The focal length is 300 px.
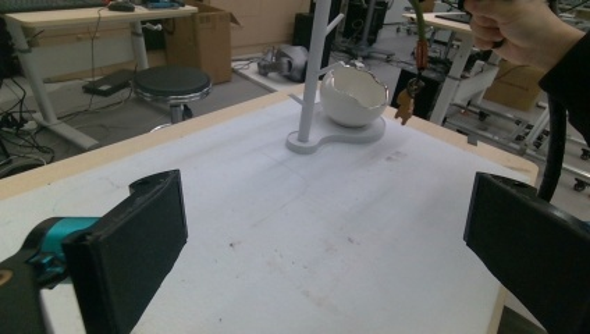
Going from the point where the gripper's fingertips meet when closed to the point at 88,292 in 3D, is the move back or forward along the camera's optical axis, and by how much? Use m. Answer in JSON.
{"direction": "back", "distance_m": 0.060}

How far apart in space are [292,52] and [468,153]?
2278 mm

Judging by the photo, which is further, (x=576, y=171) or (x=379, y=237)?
(x=576, y=171)

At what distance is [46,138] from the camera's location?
1.572 m

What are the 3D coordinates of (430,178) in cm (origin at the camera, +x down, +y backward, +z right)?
(2.0, -51.9, 23.3)

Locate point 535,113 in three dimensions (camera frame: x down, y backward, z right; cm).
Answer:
(-48.2, -268.1, 214.6)

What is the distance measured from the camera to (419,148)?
0.603m

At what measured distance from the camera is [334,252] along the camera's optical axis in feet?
1.199

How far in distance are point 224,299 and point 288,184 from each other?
20.1cm

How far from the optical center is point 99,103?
1.969m

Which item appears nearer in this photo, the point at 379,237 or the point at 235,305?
the point at 235,305

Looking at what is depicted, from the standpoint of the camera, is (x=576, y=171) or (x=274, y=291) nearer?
(x=274, y=291)

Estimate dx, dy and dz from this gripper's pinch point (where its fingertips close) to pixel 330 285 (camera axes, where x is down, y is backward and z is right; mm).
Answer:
(121, -214, 29)

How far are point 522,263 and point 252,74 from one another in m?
2.802

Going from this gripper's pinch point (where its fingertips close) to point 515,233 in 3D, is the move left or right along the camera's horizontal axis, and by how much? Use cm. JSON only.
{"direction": "right", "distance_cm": 4.5}

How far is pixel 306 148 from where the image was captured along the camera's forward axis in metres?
0.532

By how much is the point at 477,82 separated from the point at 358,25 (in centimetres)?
195.2

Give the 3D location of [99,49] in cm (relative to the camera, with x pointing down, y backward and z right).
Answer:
(-67.8, -172.2, -112.6)

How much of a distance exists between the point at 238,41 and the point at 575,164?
2.982m

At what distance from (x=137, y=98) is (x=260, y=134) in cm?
188.1

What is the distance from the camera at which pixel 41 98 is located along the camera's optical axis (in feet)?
4.926

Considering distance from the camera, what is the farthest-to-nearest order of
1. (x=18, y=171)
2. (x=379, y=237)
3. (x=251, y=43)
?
1. (x=251, y=43)
2. (x=18, y=171)
3. (x=379, y=237)

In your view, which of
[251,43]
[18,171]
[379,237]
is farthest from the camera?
[251,43]

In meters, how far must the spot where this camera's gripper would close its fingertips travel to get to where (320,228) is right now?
0.291

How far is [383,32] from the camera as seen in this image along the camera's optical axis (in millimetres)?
4332

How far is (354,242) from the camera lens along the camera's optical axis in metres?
0.381

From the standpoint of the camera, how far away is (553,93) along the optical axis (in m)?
0.380
